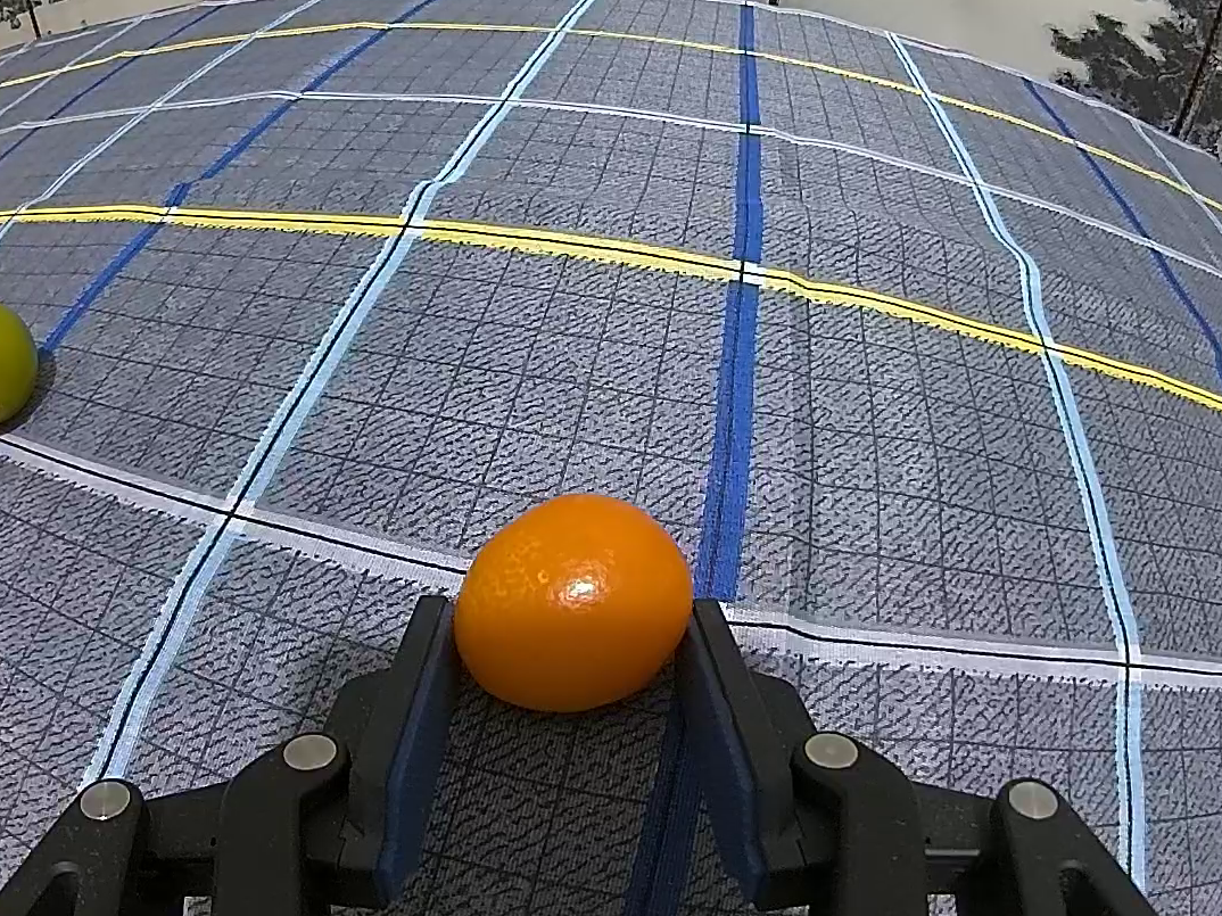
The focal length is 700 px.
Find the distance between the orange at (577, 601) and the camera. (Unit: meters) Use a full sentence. The distance between the lens and the orange at (577, 601) is 0.099 m.
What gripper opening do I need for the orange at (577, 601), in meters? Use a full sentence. Edge to edge, the orange at (577, 601) spans 0.037 m.
